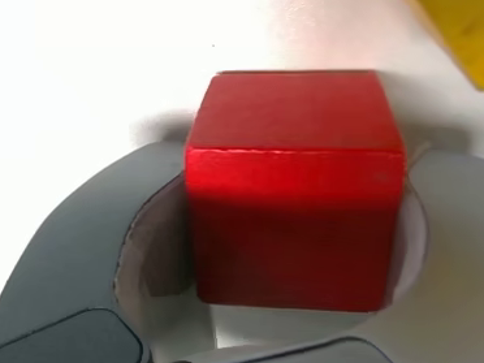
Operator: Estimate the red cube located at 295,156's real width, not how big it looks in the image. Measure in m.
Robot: Somewhere near 0.040 m.
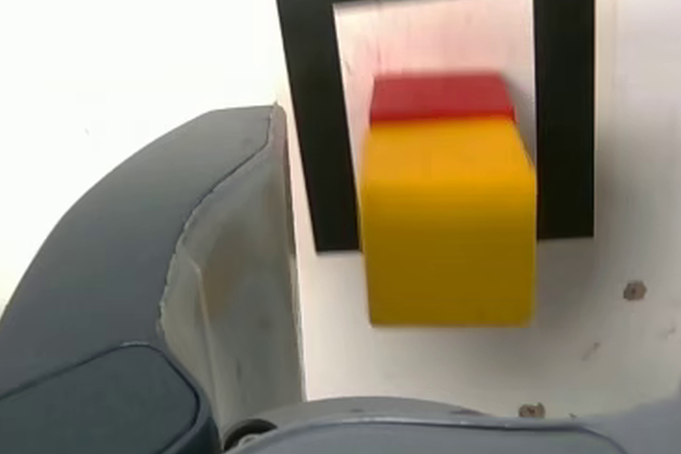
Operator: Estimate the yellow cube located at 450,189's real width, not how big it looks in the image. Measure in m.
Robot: Somewhere near 0.042 m.
